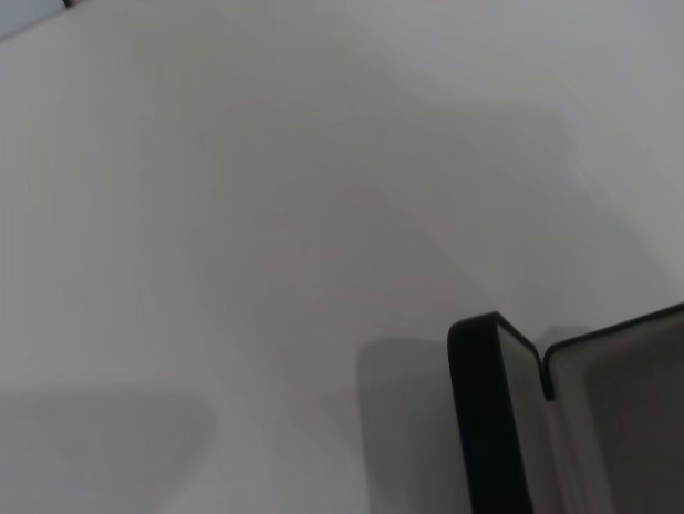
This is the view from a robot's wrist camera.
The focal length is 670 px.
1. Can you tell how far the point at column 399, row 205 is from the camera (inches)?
Depth: 10.7 in.
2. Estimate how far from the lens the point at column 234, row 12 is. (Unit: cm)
Depth: 30.2 cm.
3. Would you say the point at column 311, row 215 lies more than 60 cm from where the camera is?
no
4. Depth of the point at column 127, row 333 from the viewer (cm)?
Maybe 24.4 cm.
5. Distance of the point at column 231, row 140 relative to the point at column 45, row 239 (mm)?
I get 81 mm.
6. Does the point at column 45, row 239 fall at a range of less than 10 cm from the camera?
no
